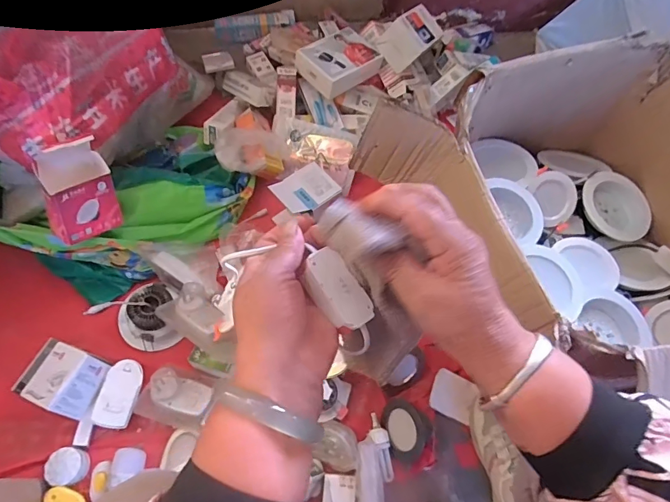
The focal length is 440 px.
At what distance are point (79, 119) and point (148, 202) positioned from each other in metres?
0.184

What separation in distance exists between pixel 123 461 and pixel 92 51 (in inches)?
26.83

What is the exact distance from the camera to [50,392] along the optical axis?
68.2cm

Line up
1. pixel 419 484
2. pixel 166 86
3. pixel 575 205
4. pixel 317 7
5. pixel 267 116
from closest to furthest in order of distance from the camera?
pixel 419 484, pixel 575 205, pixel 166 86, pixel 267 116, pixel 317 7

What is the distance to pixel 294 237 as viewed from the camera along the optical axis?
31.7cm

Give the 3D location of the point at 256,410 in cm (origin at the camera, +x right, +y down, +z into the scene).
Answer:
(-4.6, 9.3, 25.4)

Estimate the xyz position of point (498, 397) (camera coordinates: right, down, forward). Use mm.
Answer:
(101, 90, 267)

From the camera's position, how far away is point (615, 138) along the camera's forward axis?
0.835 metres

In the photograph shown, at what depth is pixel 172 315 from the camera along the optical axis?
756mm

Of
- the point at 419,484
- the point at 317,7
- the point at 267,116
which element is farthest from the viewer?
the point at 317,7

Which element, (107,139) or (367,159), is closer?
(367,159)

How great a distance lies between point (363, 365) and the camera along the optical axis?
37.1 cm

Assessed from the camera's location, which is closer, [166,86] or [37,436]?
[37,436]

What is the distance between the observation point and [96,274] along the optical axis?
0.836m

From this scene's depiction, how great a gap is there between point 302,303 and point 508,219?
585 mm

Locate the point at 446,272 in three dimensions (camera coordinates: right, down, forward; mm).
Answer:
(68, 13, 264)

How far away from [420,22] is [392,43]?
0.092m

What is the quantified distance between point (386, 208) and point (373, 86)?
865 millimetres

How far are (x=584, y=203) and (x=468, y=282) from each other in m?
0.665

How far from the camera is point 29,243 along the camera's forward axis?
0.779 m

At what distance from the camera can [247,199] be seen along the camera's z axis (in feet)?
3.079

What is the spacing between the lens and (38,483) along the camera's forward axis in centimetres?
65.1

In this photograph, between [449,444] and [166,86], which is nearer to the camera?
[449,444]
